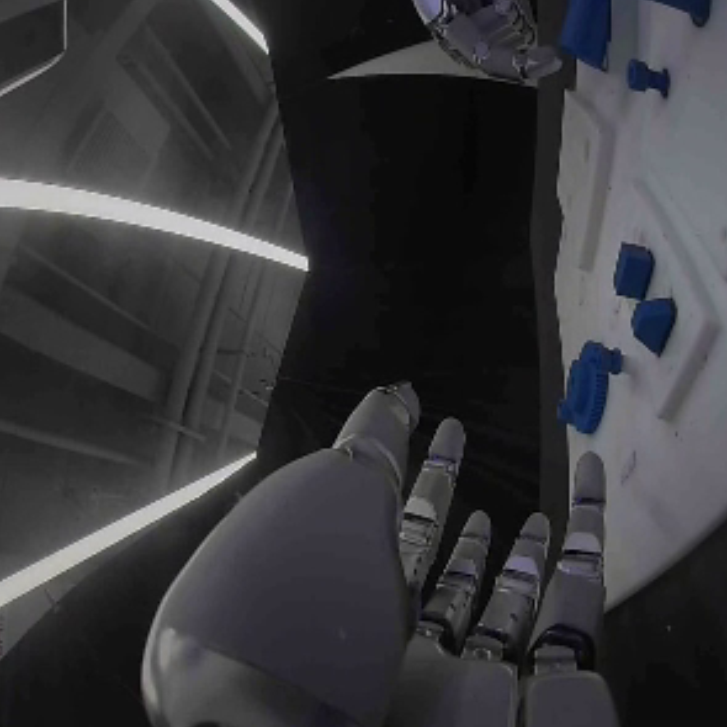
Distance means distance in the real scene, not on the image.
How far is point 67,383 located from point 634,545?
94.89 inches

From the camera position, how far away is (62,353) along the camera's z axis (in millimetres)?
1416

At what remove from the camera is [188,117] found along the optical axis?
2335 millimetres

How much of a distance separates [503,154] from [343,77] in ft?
2.101

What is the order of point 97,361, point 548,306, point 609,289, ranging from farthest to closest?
point 97,361
point 548,306
point 609,289

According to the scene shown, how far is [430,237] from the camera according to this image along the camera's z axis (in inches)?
59.04

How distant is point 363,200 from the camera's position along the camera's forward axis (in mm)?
1536

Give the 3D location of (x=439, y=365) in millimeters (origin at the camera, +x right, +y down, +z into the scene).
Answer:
(297, 4, 1301)

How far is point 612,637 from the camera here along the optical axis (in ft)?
0.388

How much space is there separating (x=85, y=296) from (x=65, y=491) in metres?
1.042

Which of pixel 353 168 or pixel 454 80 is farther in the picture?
pixel 353 168

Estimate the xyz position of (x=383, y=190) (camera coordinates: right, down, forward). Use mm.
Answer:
(92, -620, 1455)

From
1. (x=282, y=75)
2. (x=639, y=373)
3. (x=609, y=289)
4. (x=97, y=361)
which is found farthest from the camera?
(x=97, y=361)

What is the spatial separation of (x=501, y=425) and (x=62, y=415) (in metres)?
2.346

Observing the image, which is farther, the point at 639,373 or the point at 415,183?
the point at 415,183

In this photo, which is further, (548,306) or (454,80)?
(454,80)

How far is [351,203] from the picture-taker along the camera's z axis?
1578 mm

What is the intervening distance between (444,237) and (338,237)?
1.874ft

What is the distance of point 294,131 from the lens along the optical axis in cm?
142.8

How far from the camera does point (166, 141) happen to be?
218.8 cm

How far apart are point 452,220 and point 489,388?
60.6 centimetres

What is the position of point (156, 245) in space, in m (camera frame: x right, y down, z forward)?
(-1.478, -0.740, 2.137)

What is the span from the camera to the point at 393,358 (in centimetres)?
140.8
